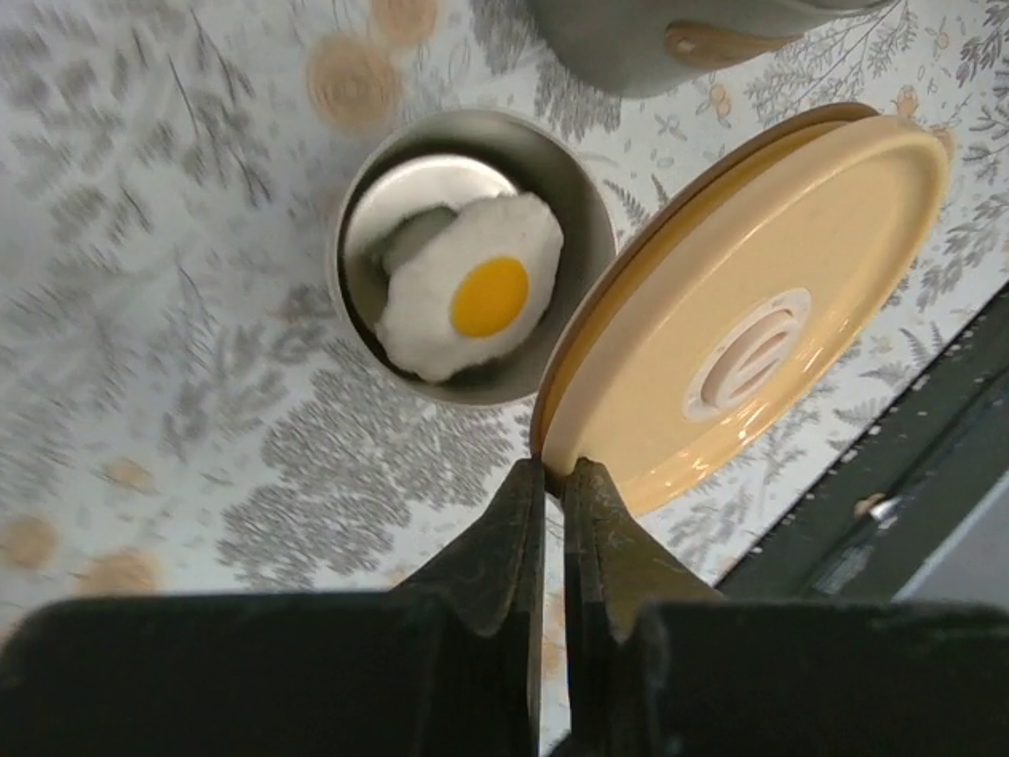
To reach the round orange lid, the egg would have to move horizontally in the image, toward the right.
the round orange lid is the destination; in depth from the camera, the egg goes closer
